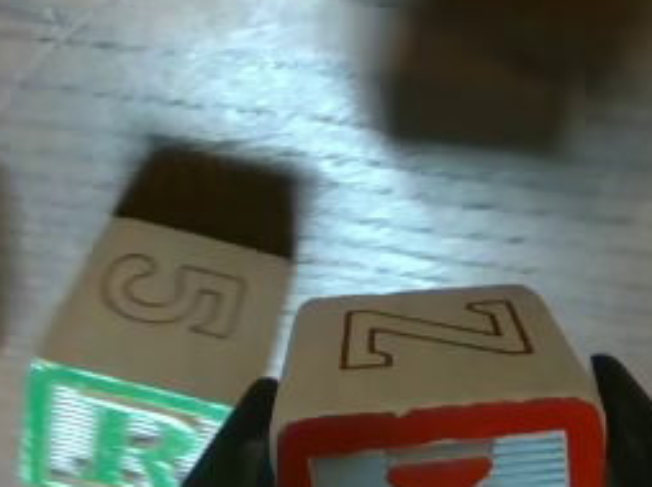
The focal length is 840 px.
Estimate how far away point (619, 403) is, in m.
0.081
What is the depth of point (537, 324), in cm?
9.3
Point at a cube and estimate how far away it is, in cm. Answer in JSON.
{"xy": [435, 411], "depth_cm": 7.7}
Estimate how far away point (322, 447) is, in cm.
7.6
